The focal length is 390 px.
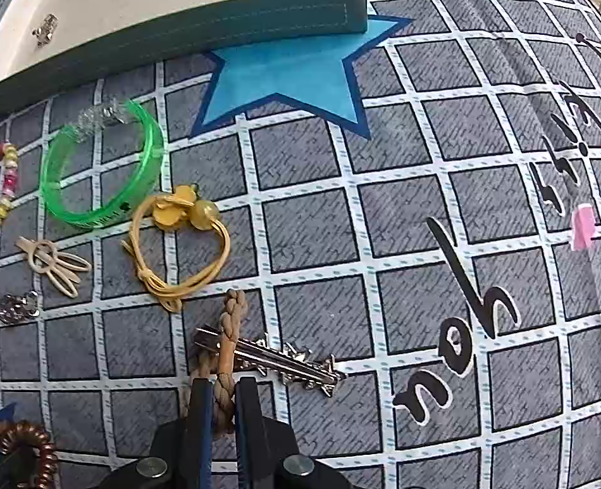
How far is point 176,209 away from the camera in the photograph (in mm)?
174

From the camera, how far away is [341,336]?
0.509 ft

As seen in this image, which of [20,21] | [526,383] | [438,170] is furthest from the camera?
[20,21]

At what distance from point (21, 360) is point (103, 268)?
7.8 cm

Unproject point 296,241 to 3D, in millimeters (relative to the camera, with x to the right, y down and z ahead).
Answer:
(-2, -1, 168)

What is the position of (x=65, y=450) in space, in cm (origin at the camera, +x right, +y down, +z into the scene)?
(-11.9, 10.7, 15.5)

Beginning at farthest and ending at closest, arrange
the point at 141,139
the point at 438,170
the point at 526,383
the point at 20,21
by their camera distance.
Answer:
the point at 20,21, the point at 141,139, the point at 438,170, the point at 526,383

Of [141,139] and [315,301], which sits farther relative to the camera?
[141,139]

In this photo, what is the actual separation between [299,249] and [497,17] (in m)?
0.191

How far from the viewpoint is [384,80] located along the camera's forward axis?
0.603 feet

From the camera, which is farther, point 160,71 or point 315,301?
point 160,71

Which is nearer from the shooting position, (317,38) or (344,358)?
(344,358)

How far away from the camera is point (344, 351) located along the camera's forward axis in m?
0.153

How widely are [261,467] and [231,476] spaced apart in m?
0.092

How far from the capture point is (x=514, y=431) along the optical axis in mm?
135

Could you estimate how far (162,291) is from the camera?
16.3 cm

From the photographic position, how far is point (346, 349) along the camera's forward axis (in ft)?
0.503

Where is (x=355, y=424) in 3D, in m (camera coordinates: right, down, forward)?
(0.025, 0.071, 0.145)

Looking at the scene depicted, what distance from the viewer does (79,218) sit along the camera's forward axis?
172 mm

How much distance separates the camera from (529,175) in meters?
0.161

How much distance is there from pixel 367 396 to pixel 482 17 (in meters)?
0.221

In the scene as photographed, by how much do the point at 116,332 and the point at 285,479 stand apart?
0.428ft

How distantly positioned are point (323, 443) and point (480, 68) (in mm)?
198
